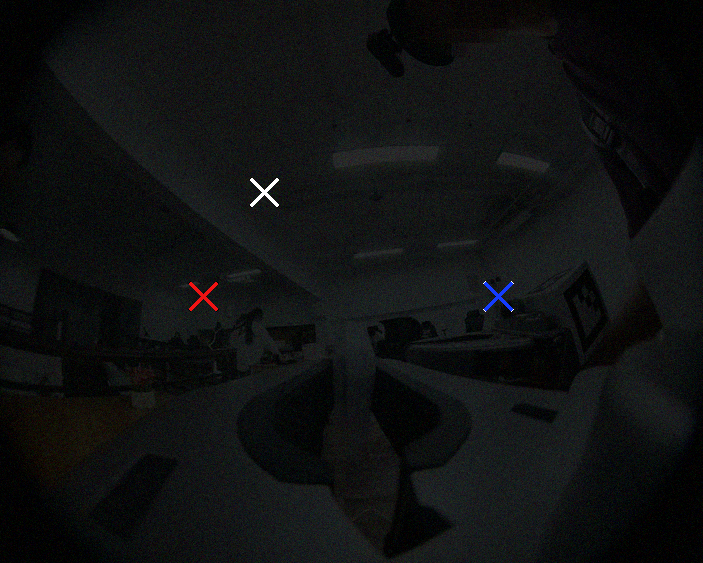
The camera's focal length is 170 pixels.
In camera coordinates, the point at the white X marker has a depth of 8.0 feet.
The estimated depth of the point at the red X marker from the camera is 16.7 feet.
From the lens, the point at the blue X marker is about 15.7 feet away.
